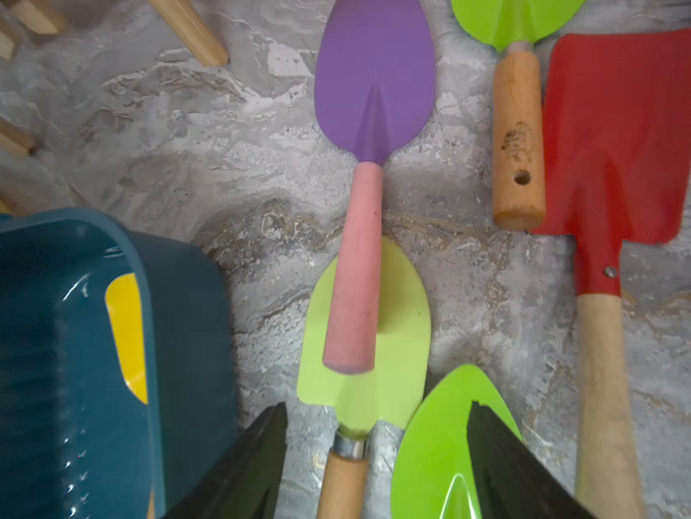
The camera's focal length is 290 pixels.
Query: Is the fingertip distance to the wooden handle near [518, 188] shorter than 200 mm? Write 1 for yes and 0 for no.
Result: 1
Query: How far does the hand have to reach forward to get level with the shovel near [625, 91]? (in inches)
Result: 3.7
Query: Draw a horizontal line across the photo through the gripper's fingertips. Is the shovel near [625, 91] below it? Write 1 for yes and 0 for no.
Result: 0
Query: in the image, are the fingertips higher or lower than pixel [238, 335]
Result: lower
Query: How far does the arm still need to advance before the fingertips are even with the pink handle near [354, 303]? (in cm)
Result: 5.3
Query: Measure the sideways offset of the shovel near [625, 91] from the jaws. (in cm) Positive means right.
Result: +11.7
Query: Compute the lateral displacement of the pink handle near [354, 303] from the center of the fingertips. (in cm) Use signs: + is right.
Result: -1.3
